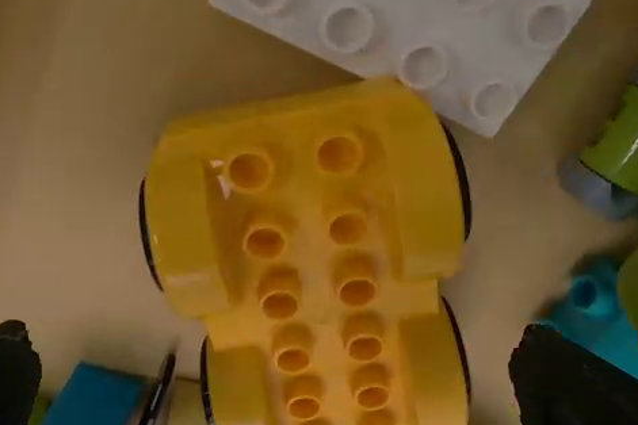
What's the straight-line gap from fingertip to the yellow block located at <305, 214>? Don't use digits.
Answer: Three centimetres.
